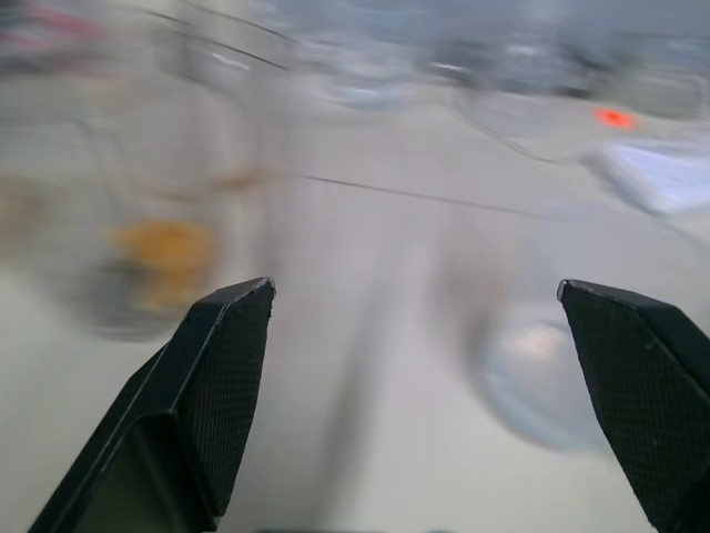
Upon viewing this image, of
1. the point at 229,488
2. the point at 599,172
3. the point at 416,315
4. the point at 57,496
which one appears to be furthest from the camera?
the point at 599,172

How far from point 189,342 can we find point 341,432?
191mm

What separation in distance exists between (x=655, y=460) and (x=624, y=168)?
446 mm

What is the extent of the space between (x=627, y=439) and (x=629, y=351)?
1.5 centimetres

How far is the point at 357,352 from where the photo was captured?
278 millimetres

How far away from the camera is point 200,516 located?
2.62 inches

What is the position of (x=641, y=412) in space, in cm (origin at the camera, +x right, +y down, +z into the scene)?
(4.8, 2.4, 7.1)

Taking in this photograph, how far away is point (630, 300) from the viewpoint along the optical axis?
79mm

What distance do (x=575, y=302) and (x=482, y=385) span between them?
189mm

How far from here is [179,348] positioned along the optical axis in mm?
65

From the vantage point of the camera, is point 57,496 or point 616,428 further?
point 616,428

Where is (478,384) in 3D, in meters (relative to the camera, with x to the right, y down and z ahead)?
(0.079, 0.073, 0.270)

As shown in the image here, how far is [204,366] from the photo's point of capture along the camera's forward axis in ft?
0.209

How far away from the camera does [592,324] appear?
88 millimetres

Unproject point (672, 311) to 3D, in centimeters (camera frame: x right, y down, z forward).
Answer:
(5.5, 0.8, 7.4)

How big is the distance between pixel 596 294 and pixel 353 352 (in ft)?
0.663

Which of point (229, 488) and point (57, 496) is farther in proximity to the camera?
point (229, 488)

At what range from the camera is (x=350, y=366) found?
0.886ft

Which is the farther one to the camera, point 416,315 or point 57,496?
point 416,315

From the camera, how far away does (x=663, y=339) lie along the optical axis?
0.222 feet

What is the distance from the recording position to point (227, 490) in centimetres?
7.1

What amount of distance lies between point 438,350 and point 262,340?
0.211 m

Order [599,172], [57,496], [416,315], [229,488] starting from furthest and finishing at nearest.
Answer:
1. [599,172]
2. [416,315]
3. [229,488]
4. [57,496]
